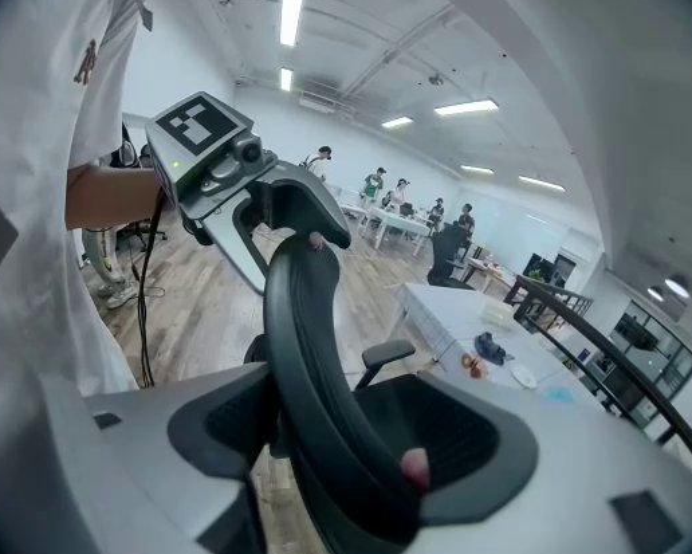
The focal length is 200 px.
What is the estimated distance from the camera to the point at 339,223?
0.638 feet

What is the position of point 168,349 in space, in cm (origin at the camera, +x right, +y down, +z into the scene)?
(-113.5, 47.1, 101.9)

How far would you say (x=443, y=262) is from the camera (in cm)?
225.3

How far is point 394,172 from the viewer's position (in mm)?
5267

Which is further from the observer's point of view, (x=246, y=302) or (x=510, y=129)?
(x=510, y=129)

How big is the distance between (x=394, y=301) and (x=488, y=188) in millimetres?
5613

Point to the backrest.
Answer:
[305, 333]

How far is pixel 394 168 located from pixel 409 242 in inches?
84.79

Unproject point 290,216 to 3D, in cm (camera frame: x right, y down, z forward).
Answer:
(-6.6, -7.1, 22.8)

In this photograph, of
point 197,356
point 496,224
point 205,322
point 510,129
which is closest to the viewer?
point 197,356

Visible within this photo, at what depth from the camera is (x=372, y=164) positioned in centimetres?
507.7

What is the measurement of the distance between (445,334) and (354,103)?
587.5 centimetres

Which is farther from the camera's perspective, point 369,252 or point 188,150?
point 369,252

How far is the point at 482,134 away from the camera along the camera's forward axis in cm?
387.9

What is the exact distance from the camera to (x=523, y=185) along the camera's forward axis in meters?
4.17

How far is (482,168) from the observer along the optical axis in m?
4.73

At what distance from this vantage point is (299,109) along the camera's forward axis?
4.16 meters

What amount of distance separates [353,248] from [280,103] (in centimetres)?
422.4
